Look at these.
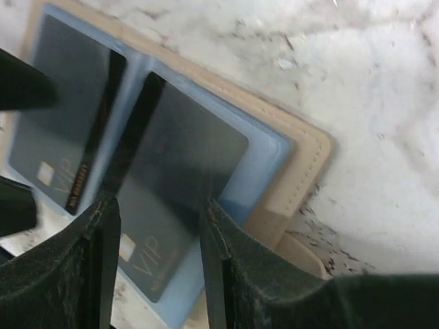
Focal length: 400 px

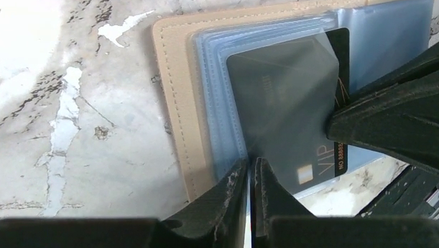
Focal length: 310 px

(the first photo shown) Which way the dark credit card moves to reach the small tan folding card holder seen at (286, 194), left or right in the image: right.
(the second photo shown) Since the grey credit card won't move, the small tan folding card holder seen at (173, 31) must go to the right in the image to meet it.
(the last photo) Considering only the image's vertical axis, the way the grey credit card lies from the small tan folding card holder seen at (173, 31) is down.
